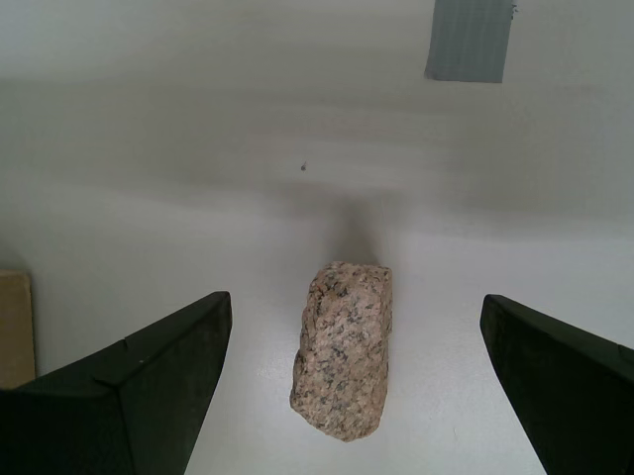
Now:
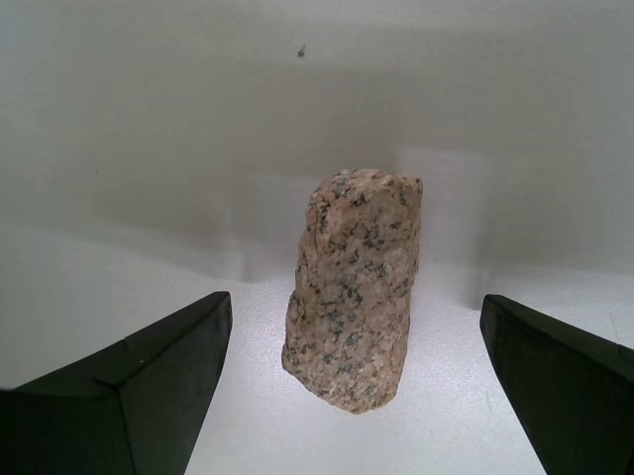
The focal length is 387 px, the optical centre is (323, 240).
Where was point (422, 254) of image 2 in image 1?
[397, 315]
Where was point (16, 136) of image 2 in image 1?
[86, 223]
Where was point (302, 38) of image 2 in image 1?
[304, 157]
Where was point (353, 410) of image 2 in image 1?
[343, 438]
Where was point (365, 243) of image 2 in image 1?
[348, 320]
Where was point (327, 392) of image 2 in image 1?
[323, 425]
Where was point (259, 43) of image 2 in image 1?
[272, 160]
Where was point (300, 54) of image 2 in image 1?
[303, 168]
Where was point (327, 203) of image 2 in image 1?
[321, 293]
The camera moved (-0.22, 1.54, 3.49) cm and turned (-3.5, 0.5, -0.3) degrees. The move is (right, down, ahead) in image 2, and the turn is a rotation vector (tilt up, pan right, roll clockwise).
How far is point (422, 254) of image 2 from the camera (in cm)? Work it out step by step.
Same point in image 1: (397, 315)
Lens distortion: small
With the camera's turn undone = (397, 315) rotated by (3.5, -0.5, 0.3) degrees = (392, 291)
Disparity in y = 291 − 254 = 37 px
Pixels from centre = 291 − 240 = 51 px
Depth = (focal length × move down − pixels from centre × move ahead) ÷ disparity = (387 × 1.54 − 51 × 3.49) ÷ 37 = (595.98 − 177.99) ÷ 37 = 417.99 ÷ 37 = 11.3 cm
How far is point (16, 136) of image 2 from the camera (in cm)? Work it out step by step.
Same point in image 1: (86, 223)
Lens distortion: small
With the camera's turn undone = (86, 223) rotated by (3.5, -0.5, 0.3) degrees = (80, 198)
Disparity in x = 80 − 16 = 64 px
Pixels from centre = 80 − 323 = -243 px
Depth = (focal length × move right − pixels from centre × move ahead) ÷ disparity = (387 × (-0.22) − (-243) × 3.49) ÷ 64 = (-85.14 − (-848.07)) ÷ 64 = 762.93 ÷ 64 = 11.9 cm
